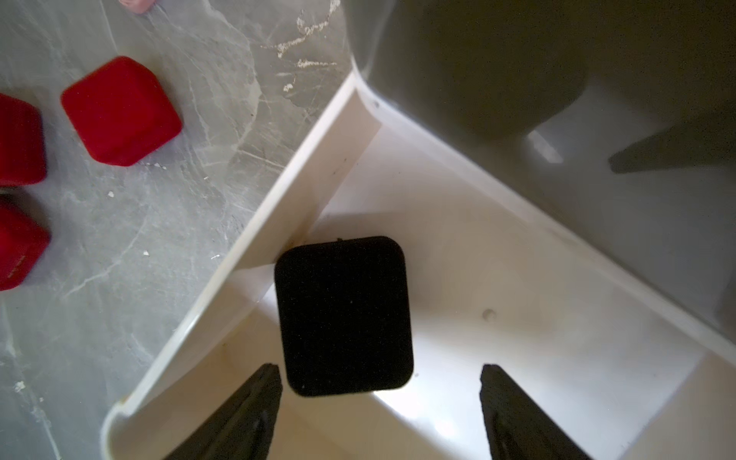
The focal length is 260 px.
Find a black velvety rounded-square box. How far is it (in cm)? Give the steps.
Pixel: (341, 281)
Edges: (336, 241), (352, 392)
Size in the image = sqrt((352 - 336)^2 + (392 - 241)^2) = 152 px
Actual size ≈ 5.9 cm
Distance = focal length * actual size / size in the image = 260 * 5.9 / 152 = 10.1 cm
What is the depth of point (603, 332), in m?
0.123
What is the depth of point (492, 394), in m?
0.086
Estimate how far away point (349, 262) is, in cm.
10.5
